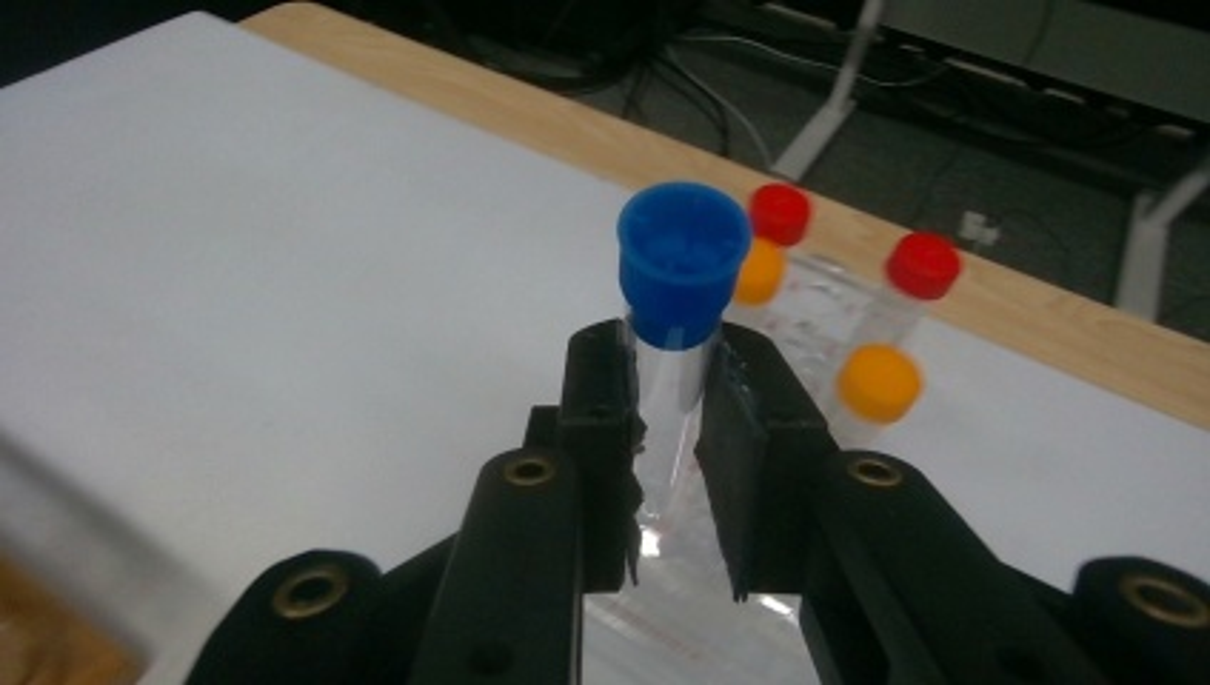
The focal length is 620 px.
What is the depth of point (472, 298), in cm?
33.8
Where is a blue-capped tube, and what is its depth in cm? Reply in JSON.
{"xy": [683, 224], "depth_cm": 6.7}
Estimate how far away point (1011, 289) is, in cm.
39.6
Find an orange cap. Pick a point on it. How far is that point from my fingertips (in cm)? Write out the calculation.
Where the fingertips would meet: at (653, 378), depth ≈ 11.2 cm
Orange cap: at (880, 383), depth ≈ 16.7 cm
Ahead = object depth - fingertip depth = 16.7 - 11.2 = 5.5 cm
Right of the fingertips ≈ 6.5 cm
Down from the fingertips ≈ 0.5 cm
Total distance = sqrt(ahead^2 + right^2 + down^2) = sqrt(5.5^2 + 6.5^2 + 0.5^2) = 8.5 cm
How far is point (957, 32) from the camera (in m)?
1.391
